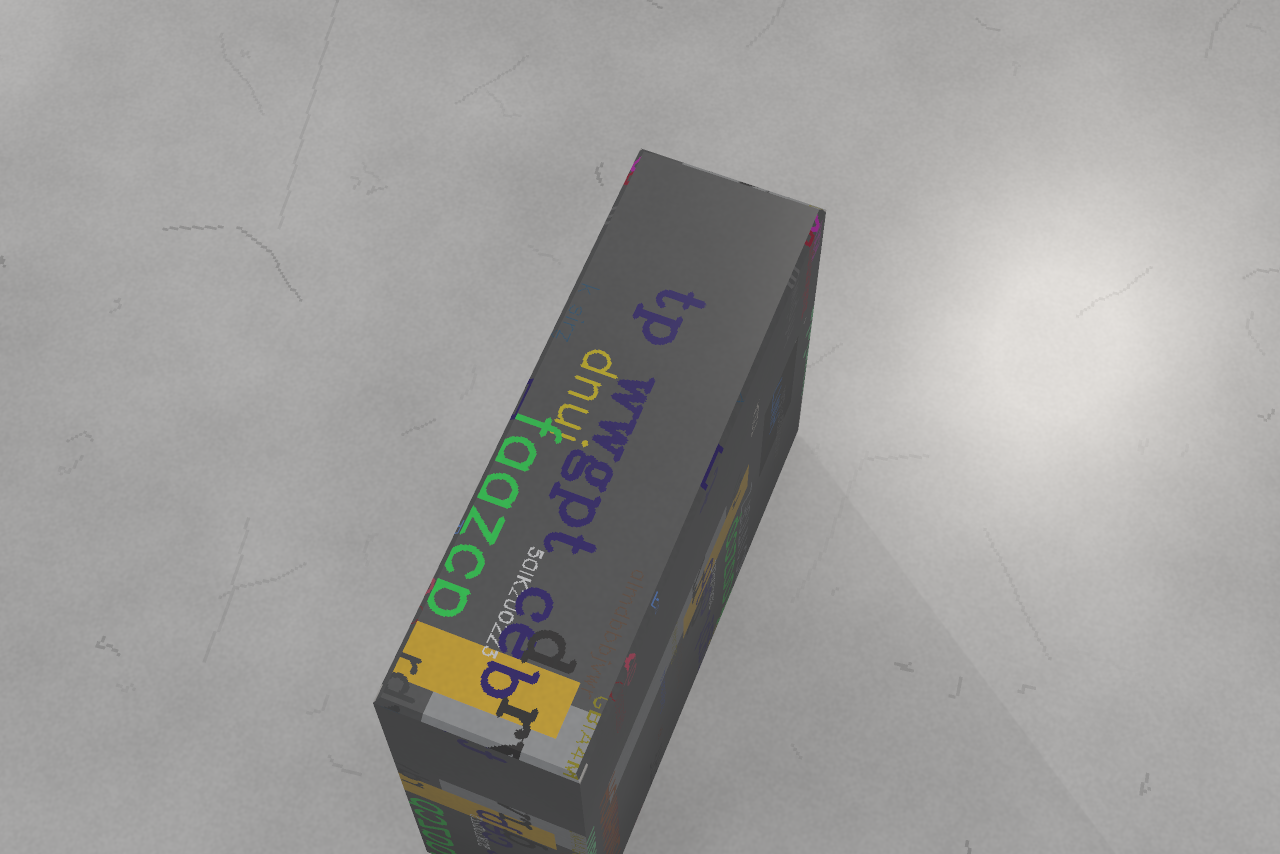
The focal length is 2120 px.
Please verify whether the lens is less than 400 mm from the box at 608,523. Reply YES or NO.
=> YES.
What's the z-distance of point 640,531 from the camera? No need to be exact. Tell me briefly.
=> Point 640,531 lies at roughly 271 mm from the camera.
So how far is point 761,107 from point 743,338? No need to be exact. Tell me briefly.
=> Measured in 3D, the distance from point 761,107 to point 743,338 is 111 mm.
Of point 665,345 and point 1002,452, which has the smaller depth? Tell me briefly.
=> Between point 665,345 and point 1002,452, the one more in the foreground is point 665,345.
